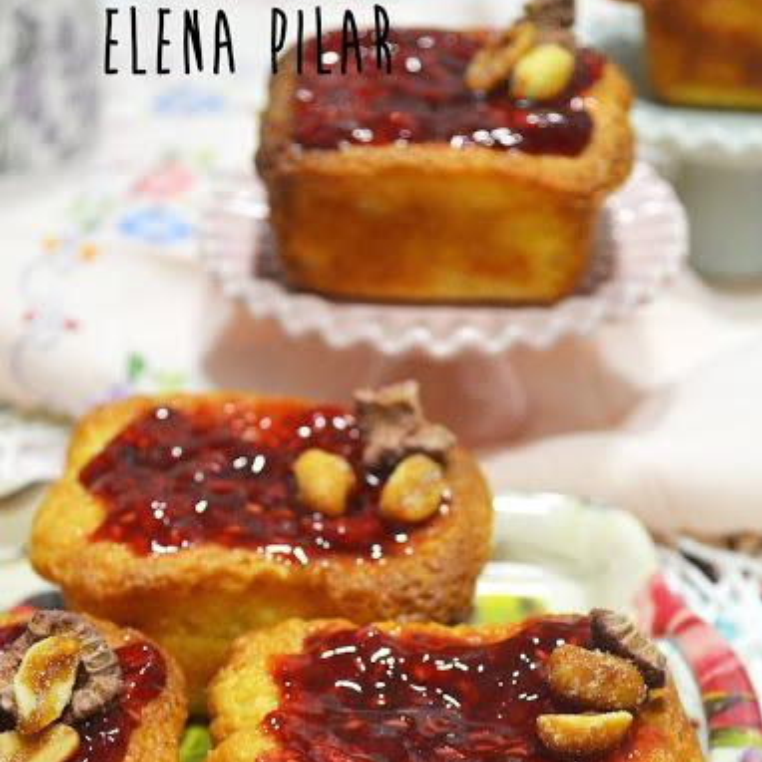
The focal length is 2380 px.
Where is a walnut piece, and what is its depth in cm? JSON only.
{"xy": [397, 427], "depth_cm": 51.6}
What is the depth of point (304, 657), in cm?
46.5
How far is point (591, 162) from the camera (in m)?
0.567
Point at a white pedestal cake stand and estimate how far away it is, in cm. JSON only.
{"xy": [453, 330], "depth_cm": 56.8}
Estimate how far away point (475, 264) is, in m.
0.579
